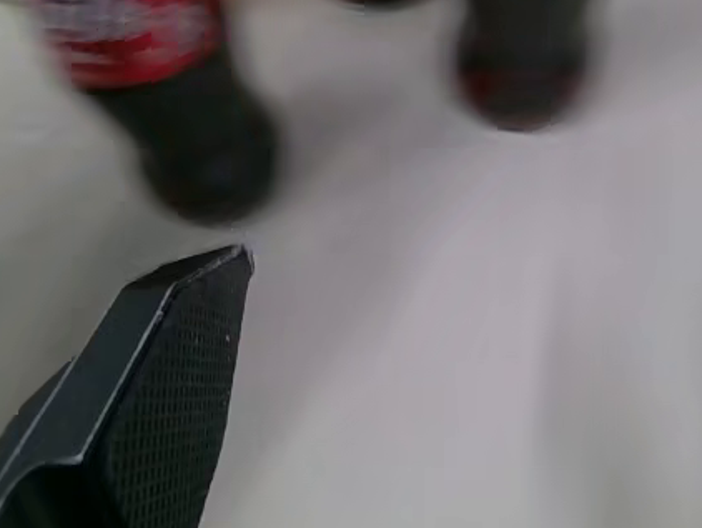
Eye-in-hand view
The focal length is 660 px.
1. Checking: how far is the loose bottles near (150,47) from my camera right now? Round it.
about 0.18 m
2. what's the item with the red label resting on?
It's resting on a whitish surface.
3. Can you tell if point (85,402) is more than 0.03 m away from the camera? Yes or no?
yes
4. Roughly how far is point (182,30) from the loose bottles near (150,47) in the actual scene? Round it.
about 0.01 m
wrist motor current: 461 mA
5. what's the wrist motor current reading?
The wrist motor current is 461 mA.
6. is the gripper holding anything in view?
No, nothing is visible in its grip.
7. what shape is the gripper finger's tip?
It tapers to a narrow, blunt point.
